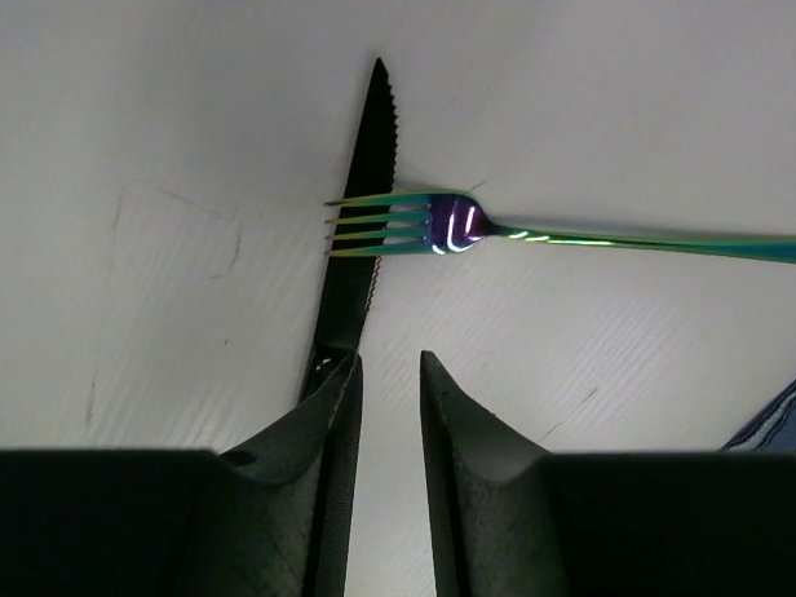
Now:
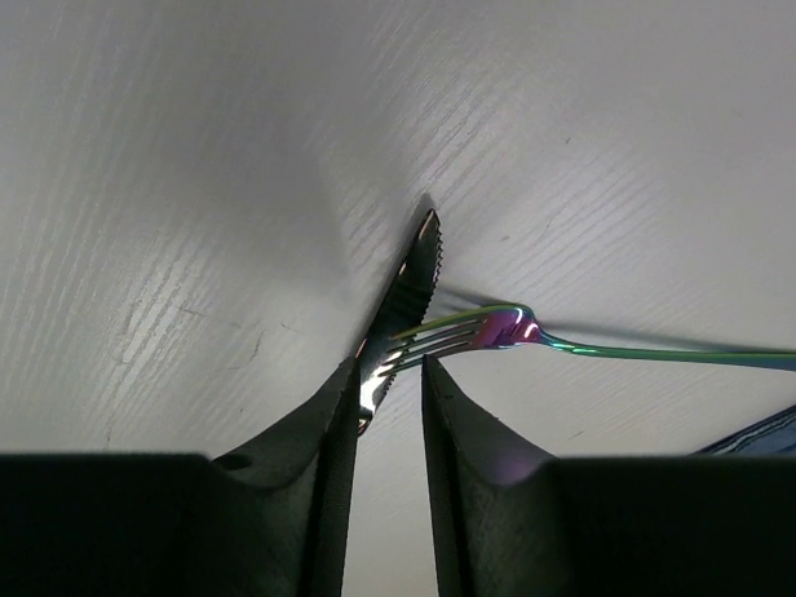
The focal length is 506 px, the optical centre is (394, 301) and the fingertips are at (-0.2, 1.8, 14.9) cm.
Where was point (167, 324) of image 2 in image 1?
[153, 214]
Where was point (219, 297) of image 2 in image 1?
[201, 178]
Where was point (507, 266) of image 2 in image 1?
[459, 136]
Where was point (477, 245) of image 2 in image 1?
[427, 110]
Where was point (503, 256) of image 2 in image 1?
[454, 123]
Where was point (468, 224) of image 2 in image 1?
[417, 84]
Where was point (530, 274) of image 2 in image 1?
[483, 146]
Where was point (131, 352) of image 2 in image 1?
[119, 251]
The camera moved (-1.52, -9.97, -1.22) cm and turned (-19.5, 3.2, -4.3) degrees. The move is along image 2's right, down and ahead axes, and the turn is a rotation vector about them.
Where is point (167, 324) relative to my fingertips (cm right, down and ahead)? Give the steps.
Match in image 1: (153, 214)
Lens distortion: small
Corrected for the turn = (153, 214) rotated by (19.5, -3.2, 4.3) degrees = (96, -12)
Parallax in y = -12 - 324 = -336 px
Pixels from centre = -12 - 301 = -313 px
Depth = (focal length × move down - pixels from centre × move ahead) / parallax = (506 × (-9.97) - (-313) × (-1.22)) / (-336) = (-5044.82 - 381.86) / (-336) = -5426.68 / (-336) = 16.2 cm
Right of the camera = (x - centre x) × depth / focal length = (167 - 394) × 16.2 / 506 = -7.3 cm
Down from the camera = (y - centre y) × depth / focal length = (324 - 301) × 16.2 / 506 = 0.7 cm
From the fingertips = (right, down, depth) - fingertips = (-7.3, 0.7, 16.2) - (-0.2, 1.8, 14.9) = (-7.1, -1.1, 1.3) cm
Between the fingers? no
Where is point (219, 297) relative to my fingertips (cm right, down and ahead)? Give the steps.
Match in image 1: (201, 178)
Lens distortion: small
Corrected for the turn = (201, 178) rotated by (19.5, -3.2, 4.3) degrees = (151, -56)
Parallax in y = -56 - 297 = -353 px
Pixels from centre = -56 - 301 = -357 px
Depth = (focal length × move down - pixels from centre × move ahead) / parallax = (506 × (-9.97) - (-357) × (-1.22)) / (-353) = (-5044.82 - 435.54) / (-353) = -5480.36 / (-353) = 15.5 cm
Right of the camera = (x - centre x) × depth / focal length = (219 - 394) × 15.5 / 506 = -5.4 cm
Down from the camera = (y - centre y) × depth / focal length = (297 - 301) × 15.5 / 506 = -0.1 cm
From the fingertips = (right, down, depth) - fingertips = (-5.4, -0.1, 15.5) - (-0.2, 1.8, 14.9) = (-5.2, -1.9, 0.6) cm
Between the fingers? no
